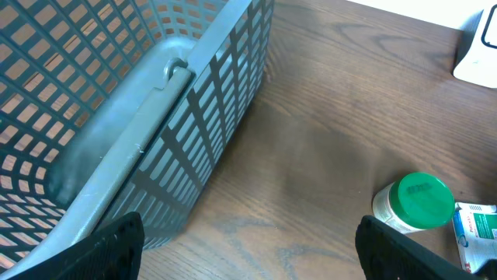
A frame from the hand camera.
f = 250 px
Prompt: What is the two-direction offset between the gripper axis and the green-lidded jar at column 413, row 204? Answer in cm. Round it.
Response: right by 19 centimetres; down by 13 centimetres

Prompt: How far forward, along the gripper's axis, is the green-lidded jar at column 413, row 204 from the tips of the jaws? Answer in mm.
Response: 163 millimetres

